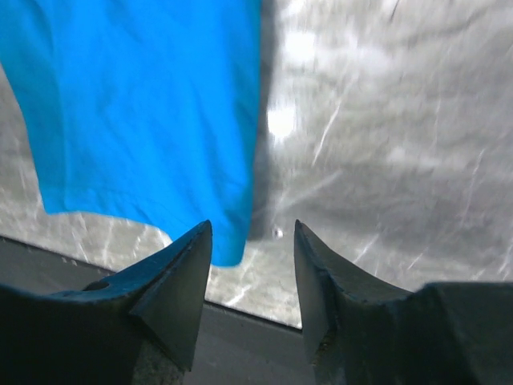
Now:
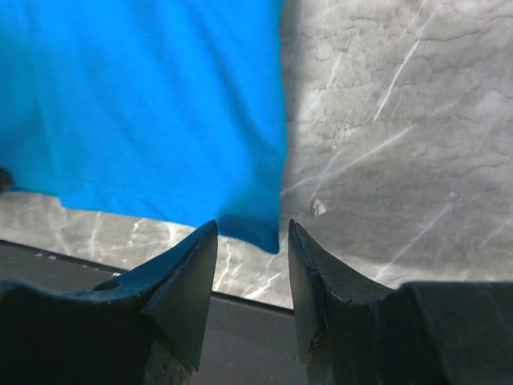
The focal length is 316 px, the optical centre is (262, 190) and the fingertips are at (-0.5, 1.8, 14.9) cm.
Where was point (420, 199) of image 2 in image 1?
[354, 228]
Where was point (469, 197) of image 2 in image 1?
[392, 228]
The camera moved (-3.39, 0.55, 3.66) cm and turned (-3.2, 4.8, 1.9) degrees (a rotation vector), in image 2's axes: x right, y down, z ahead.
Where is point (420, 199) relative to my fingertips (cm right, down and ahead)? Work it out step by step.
Match in image 1: (354, 228)
Lens distortion: small
Without the rotation = (354, 228) rotated by (3.2, -4.8, -1.9) degrees = (326, 207)
Parallax in x = 326 - 420 = -94 px
Pixels from centre = 326 - 262 = 64 px
Depth = (focal length * move right - pixels from centre * move ahead) / parallax = (316 * (-3.39) - 64 * 3.66) / (-94) = (-1071.24 - 234.24) / (-94) = -1305.48 / (-94) = 13.9 cm
Right of the camera = (x - centre x) * depth / focal length = (420 - 262) * 13.9 / 316 = 7.0 cm
Down from the camera = (y - centre y) * depth / focal length = (199 - 190) * 13.9 / 316 = 0.4 cm
Offset = (right, down, depth) - fingertips = (7.0, 0.4, 13.9) - (-0.5, 1.8, 14.9) = (7.5, -1.4, -1.0) cm
Between the fingers? no
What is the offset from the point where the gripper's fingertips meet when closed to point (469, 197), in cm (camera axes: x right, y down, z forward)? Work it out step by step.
Match in image 1: (392, 228)
Lens distortion: small
Without the rotation = (392, 228) rotated by (3.2, -4.8, -1.9) degrees = (362, 206)
Parallax in x = 362 - 469 = -107 px
Pixels from centre = 362 - 262 = 100 px
Depth = (focal length * move right - pixels from centre * move ahead) / parallax = (316 * (-3.39) - 100 * 3.66) / (-107) = (-1071.24 - 366) / (-107) = -1437.24 / (-107) = 13.4 cm
Right of the camera = (x - centre x) * depth / focal length = (469 - 262) * 13.4 / 316 = 8.8 cm
Down from the camera = (y - centre y) * depth / focal length = (197 - 190) * 13.4 / 316 = 0.3 cm
Offset = (right, down, depth) - fingertips = (8.8, 0.3, 13.4) - (-0.5, 1.8, 14.9) = (9.3, -1.5, -1.5) cm
Between the fingers? no
